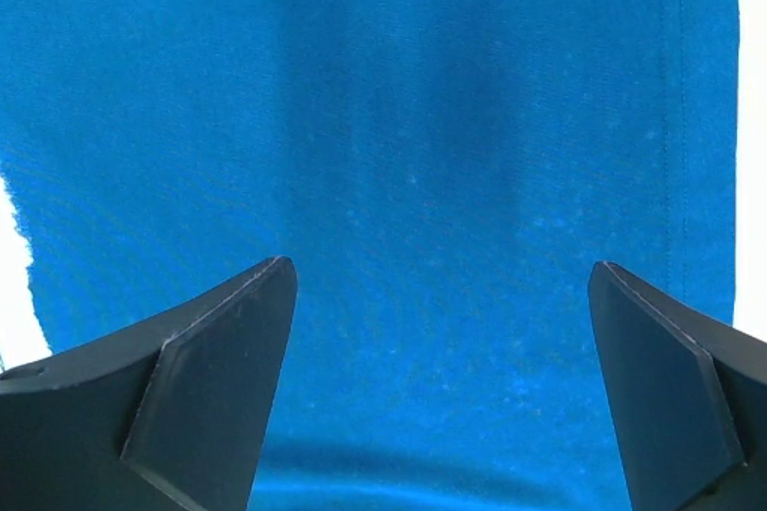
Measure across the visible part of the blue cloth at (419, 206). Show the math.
Physical span ≈ 26.8 cm
Edges: (18, 206), (733, 206)
Span in pixels = 733 − 18 = 715 px
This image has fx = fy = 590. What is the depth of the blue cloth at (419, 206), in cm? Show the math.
Distance from the camera = focal length × physical span / span in pixels = 590 × 26.8 / 715 = 22.1 cm
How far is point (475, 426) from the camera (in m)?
0.242
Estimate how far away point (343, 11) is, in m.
0.200
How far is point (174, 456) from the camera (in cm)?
8.7
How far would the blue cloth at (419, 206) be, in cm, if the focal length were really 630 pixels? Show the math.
Distance from the camera = focal length × physical span / span in pixels = 630 × 26.8 / 715 = 23.6 cm
